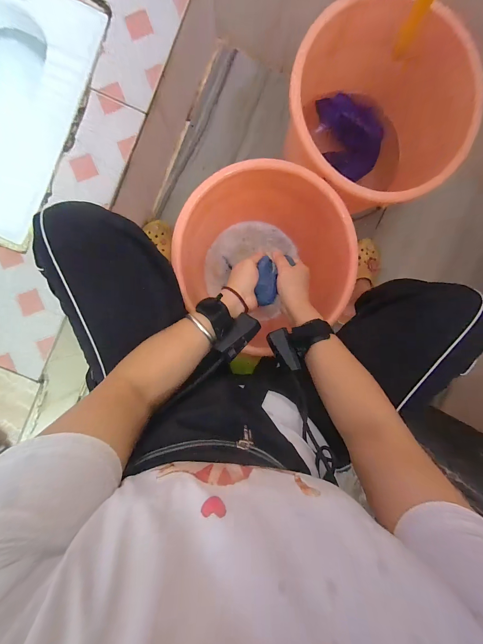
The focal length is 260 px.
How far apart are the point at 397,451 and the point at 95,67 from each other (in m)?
0.823

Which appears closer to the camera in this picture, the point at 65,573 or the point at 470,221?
the point at 65,573

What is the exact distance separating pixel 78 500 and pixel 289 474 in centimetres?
15.3

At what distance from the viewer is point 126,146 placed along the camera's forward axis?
1.694 feet

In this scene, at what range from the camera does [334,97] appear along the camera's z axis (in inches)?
22.71

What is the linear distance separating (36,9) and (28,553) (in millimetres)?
872

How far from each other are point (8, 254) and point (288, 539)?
2.250 feet

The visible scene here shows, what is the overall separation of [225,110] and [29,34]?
0.420m

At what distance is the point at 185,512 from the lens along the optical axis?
16.1 cm

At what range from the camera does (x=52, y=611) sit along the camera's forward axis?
0.355 ft

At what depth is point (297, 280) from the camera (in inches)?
16.57

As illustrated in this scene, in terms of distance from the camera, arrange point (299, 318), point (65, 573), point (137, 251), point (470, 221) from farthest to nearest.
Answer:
point (470, 221)
point (299, 318)
point (137, 251)
point (65, 573)

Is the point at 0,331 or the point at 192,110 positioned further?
the point at 192,110

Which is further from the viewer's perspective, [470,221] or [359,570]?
[470,221]

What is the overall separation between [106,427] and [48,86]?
2.384 ft

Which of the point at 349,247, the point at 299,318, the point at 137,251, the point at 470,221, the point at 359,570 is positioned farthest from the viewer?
the point at 470,221

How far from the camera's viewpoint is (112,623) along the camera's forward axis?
4.42 inches

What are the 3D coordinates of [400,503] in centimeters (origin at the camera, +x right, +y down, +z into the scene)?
(14.5, 16.7, 23.5)

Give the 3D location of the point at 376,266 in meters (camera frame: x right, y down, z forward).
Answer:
(0.371, -0.152, 0.705)

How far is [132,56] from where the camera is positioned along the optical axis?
0.507 meters

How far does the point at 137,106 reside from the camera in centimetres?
52.0

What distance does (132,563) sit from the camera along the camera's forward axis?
0.133m

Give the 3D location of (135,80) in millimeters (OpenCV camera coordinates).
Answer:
(-211, -482, 511)
